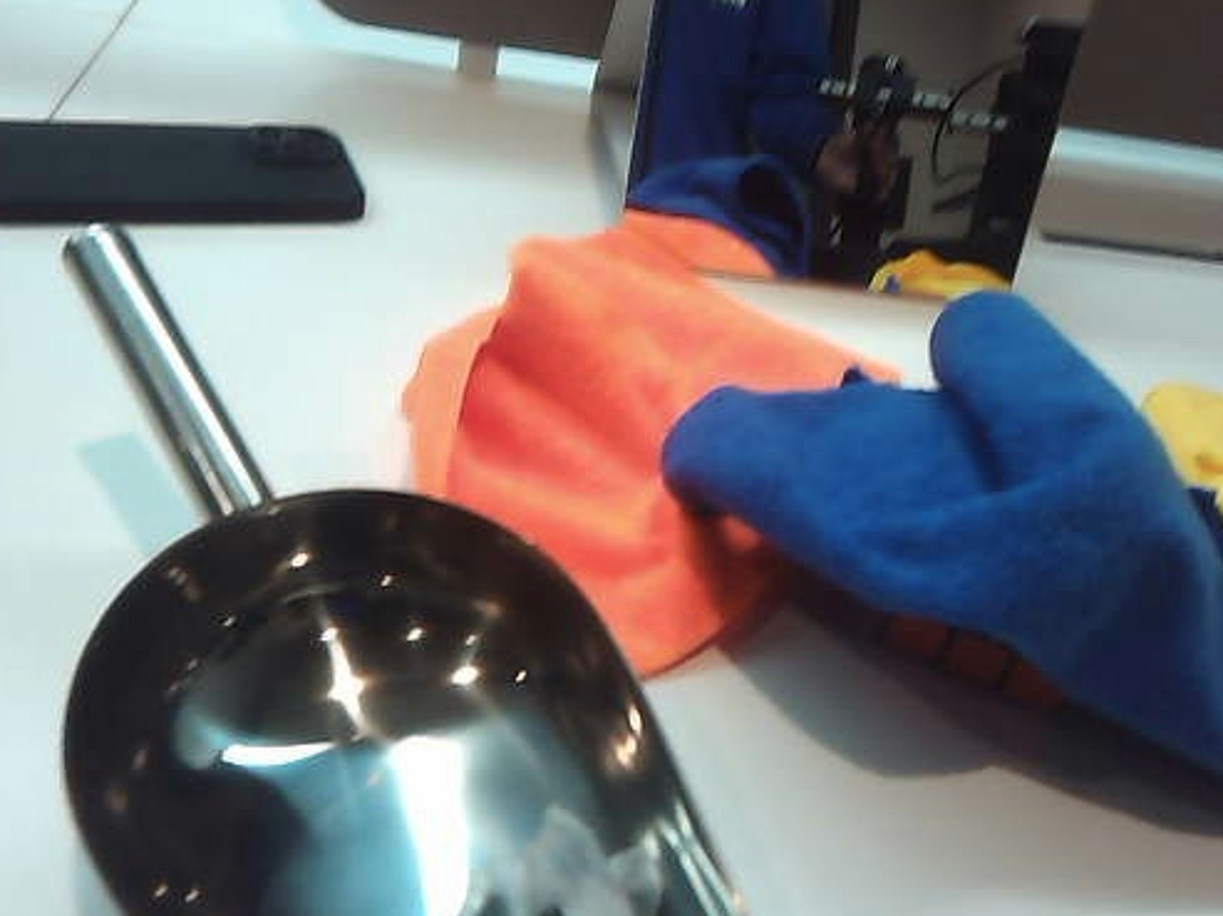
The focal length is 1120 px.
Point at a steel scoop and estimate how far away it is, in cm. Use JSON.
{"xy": [388, 820], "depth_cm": 23.7}
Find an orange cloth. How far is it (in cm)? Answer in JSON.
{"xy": [542, 405], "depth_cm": 38.7}
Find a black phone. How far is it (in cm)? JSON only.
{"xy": [28, 170], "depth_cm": 47.3}
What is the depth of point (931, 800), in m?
0.31
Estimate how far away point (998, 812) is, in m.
0.31
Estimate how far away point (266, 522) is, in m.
0.26
